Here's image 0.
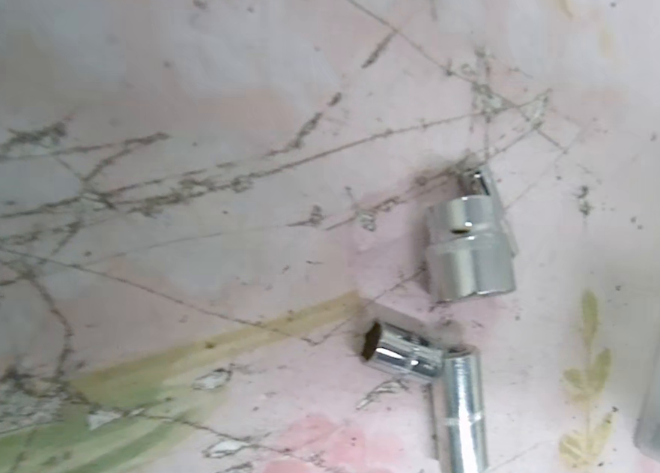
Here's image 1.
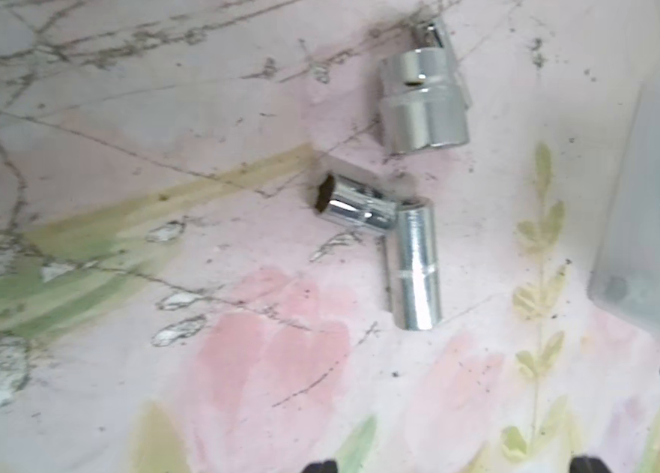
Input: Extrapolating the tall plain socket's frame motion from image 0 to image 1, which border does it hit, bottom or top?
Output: top
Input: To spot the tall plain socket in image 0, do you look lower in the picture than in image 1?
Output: yes
